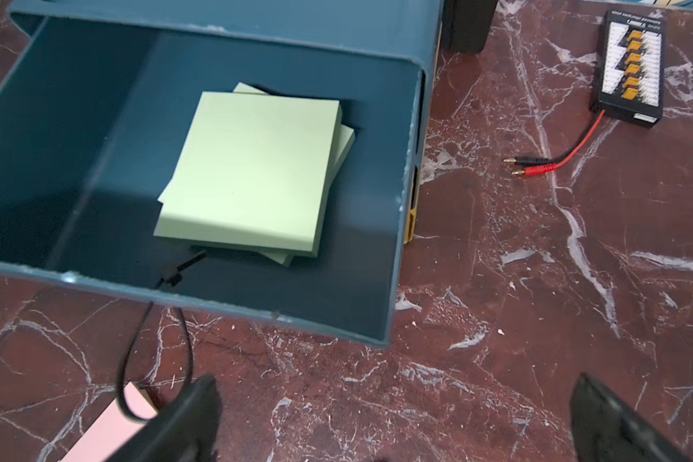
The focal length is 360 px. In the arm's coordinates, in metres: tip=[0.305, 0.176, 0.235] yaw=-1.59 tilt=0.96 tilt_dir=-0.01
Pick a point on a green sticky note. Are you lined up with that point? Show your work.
Green sticky note: at (246, 190)
Going straight down, the gripper lands at: (398, 395)
Error right in the picture ≈ -0.073 m
Error up in the picture ≈ 0.081 m
Picture right, in the arm's axes = (cos(yaw), sin(yaw)) = (cos(-1.59), sin(-1.59)) = (-0.019, -1.000)
Picture up, in the arm's axes = (-sin(yaw), cos(yaw)) = (1.000, -0.019)
Move = error right · picture right + error up · picture up = -0.073 · (-0.019, -1.000) + 0.081 · (1.000, -0.019) = (0.082, 0.071) m
Goal = tip + move = (0.305, 0.176) + (0.082, 0.071) = (0.387, 0.247) m
Length of the move = √(0.082² + 0.071²) = 0.108 m
Lined up (within 0.02 m)? 0.108 ≥ 0.02, so no
